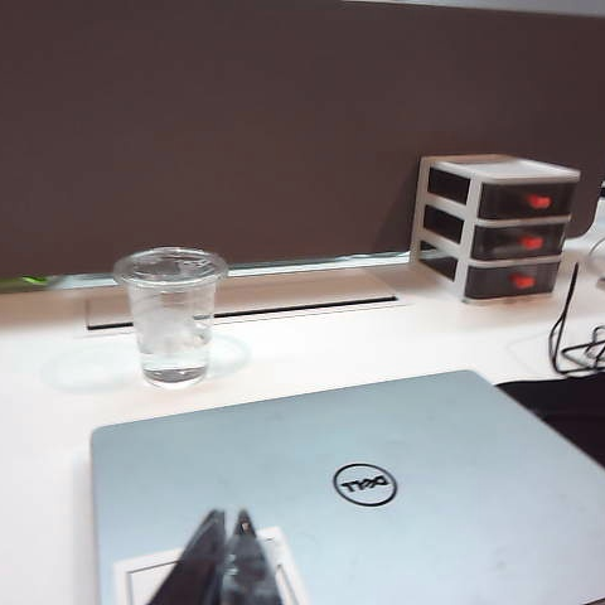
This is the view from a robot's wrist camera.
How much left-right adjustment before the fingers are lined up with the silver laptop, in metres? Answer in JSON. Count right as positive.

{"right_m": 0.087}

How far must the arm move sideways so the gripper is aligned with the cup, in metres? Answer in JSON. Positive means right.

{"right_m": -0.087}

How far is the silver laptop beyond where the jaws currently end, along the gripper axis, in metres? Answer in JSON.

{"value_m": 0.191}

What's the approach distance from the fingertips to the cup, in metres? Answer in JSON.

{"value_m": 0.342}

